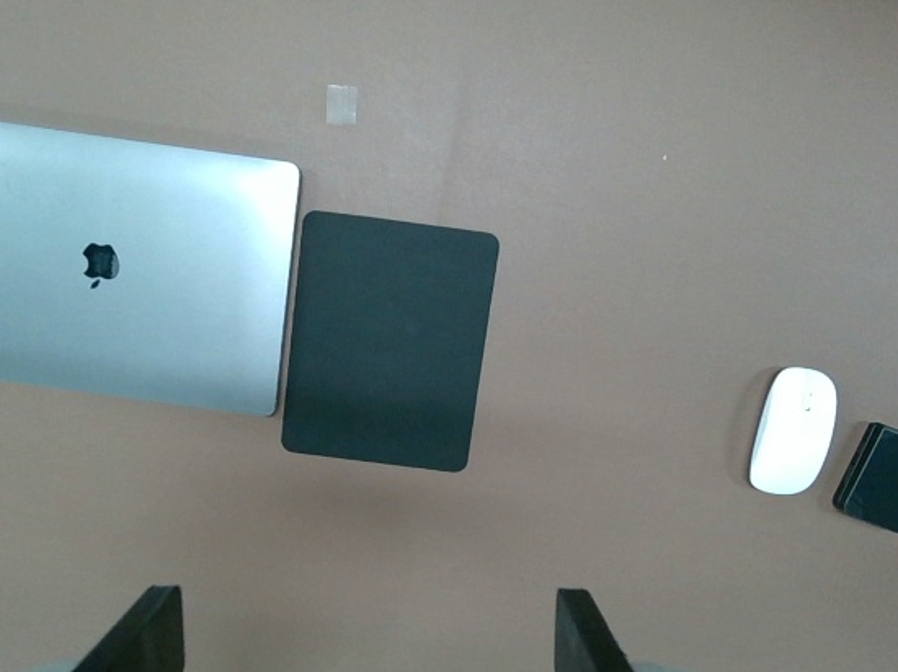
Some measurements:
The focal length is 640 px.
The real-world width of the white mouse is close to 6.2 cm.
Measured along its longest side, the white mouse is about 11.0 cm.
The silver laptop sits 51.2 cm from the camera.
